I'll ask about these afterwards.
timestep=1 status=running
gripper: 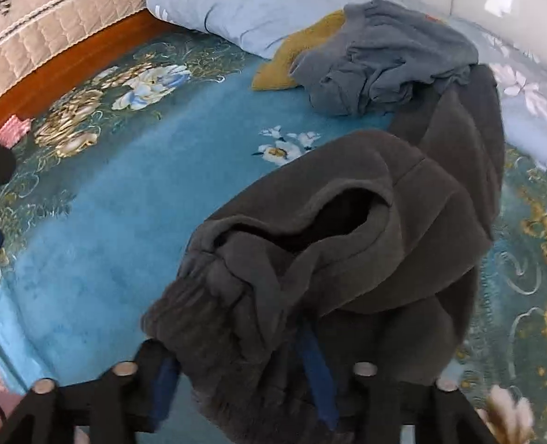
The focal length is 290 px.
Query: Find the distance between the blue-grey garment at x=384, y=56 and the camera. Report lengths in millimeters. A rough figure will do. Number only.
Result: 356
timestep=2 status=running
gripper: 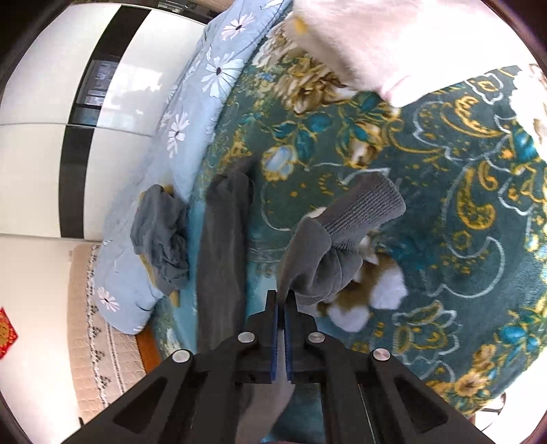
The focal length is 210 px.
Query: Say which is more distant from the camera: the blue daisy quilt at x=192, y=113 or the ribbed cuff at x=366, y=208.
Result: blue daisy quilt
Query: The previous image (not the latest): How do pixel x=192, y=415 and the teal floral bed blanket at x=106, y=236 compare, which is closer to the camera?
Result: pixel x=192, y=415
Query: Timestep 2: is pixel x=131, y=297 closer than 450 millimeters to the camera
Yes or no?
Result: No
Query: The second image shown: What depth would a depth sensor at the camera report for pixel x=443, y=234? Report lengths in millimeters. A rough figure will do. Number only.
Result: 158
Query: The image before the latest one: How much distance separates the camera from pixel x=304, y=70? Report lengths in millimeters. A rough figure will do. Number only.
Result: 391
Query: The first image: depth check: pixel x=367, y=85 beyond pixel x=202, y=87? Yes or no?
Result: No
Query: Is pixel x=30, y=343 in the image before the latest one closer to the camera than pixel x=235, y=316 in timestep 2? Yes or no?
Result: Yes
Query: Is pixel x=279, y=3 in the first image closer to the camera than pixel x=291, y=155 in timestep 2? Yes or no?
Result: No
